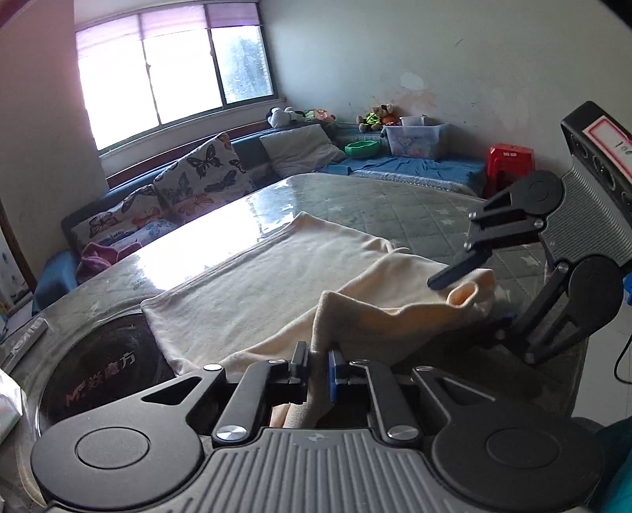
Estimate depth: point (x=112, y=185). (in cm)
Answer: The depth is 163.4 centimeters.
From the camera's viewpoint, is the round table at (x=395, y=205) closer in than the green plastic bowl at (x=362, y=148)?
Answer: yes
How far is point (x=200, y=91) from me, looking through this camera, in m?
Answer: Its depth is about 2.306 meters.
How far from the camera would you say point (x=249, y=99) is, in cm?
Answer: I'd say 265.8 centimeters.
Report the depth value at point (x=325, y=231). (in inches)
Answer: 16.5 inches.
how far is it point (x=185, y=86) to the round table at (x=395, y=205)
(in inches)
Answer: Straight line: 111.2 inches.
